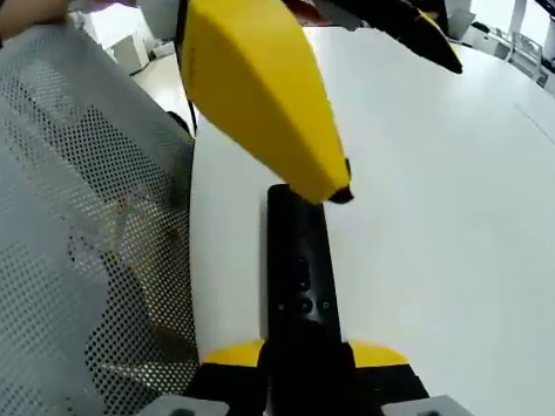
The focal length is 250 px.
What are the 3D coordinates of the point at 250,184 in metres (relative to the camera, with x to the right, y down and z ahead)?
(-0.022, -0.019, 0.199)

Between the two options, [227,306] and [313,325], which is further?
[227,306]

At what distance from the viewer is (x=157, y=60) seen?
349.8cm

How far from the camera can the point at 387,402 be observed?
0.052 metres

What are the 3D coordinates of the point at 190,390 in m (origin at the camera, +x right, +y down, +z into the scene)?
(-0.032, 0.060, 0.063)

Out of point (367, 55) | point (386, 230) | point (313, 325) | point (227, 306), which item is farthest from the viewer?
point (367, 55)

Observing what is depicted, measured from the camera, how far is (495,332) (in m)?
0.100

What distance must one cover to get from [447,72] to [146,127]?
1.691 feet

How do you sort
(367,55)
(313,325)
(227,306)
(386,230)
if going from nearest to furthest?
(313,325), (227,306), (386,230), (367,55)

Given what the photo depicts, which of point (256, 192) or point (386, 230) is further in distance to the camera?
point (256, 192)

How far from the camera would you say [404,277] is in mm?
138

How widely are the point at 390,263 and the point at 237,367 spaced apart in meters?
0.114

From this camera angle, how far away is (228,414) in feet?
0.167

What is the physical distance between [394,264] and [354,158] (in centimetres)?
10.2

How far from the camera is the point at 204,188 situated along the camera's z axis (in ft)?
0.665

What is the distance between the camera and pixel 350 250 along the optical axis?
15.5cm

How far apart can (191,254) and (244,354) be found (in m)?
0.091

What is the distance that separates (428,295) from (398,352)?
0.042 m

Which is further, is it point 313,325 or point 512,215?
point 512,215

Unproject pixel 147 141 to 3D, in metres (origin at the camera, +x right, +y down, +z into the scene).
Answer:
(-0.120, -0.063, 0.199)

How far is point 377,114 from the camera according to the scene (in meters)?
0.250

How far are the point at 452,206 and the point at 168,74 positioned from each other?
3654 millimetres

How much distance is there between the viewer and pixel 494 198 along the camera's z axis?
16.5cm
